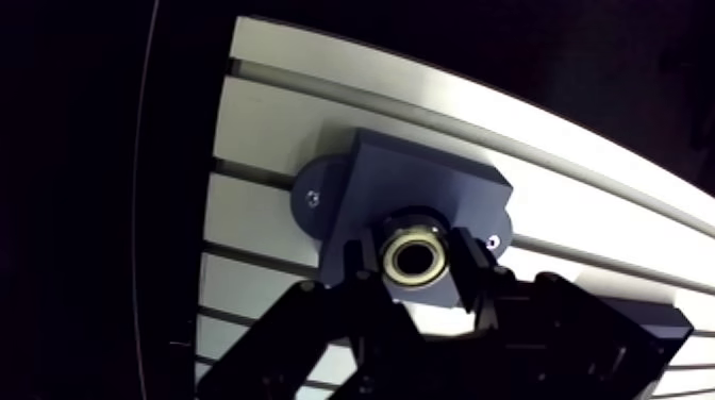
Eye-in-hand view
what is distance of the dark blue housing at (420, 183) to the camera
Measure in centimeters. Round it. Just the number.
17
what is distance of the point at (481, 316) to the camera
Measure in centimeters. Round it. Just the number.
14
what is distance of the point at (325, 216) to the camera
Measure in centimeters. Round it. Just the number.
19
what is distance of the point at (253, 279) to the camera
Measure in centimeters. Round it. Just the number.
23
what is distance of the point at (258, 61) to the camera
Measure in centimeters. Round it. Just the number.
17
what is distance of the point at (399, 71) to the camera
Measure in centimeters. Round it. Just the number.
18
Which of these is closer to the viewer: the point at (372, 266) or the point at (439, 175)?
point at (372, 266)
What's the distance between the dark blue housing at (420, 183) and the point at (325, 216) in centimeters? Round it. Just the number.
5
